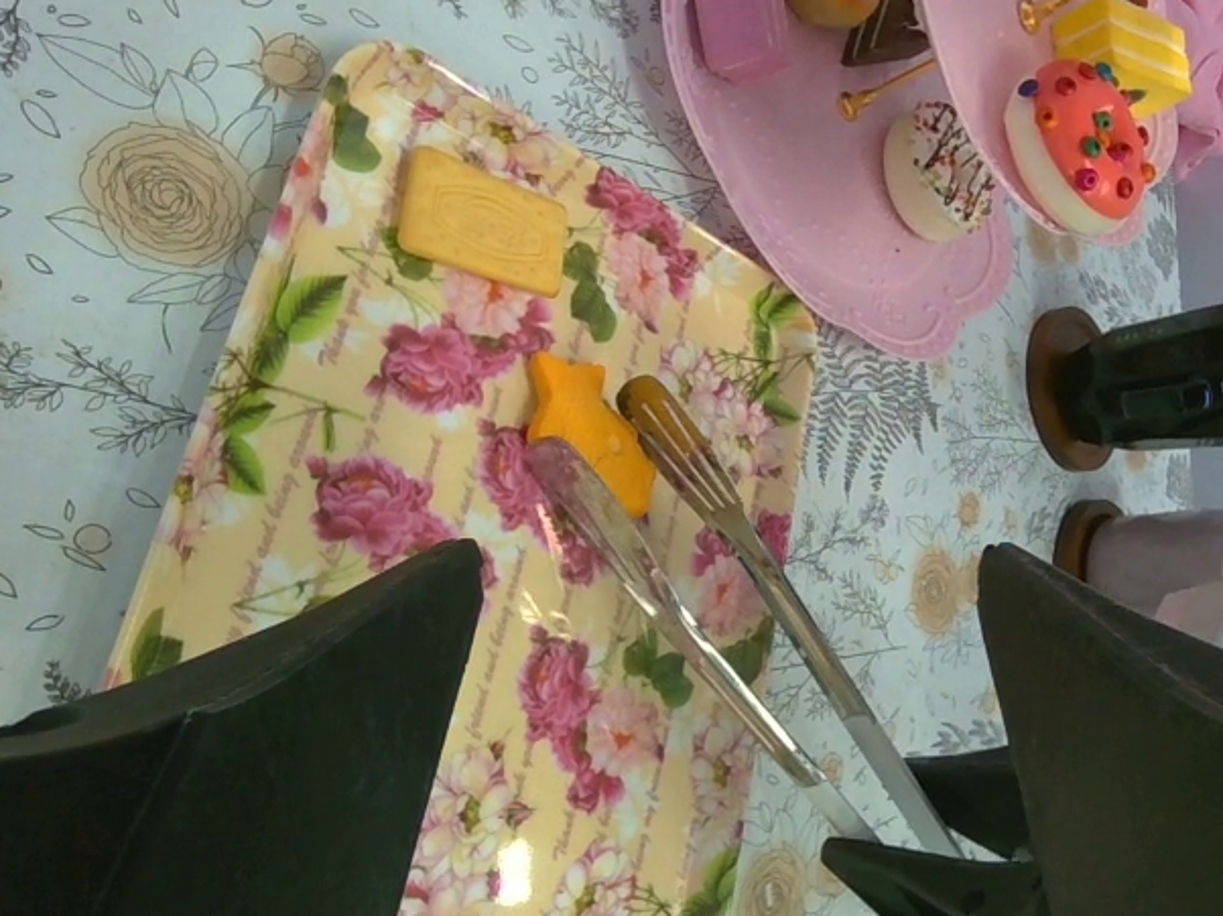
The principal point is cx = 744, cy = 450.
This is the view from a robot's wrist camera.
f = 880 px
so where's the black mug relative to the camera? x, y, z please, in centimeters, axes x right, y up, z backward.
24.1, 3.9, -48.2
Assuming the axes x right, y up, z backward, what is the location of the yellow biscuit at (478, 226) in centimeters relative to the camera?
-8.5, 7.2, -28.0
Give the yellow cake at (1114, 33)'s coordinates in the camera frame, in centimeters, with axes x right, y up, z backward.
15.1, 17.0, -35.2
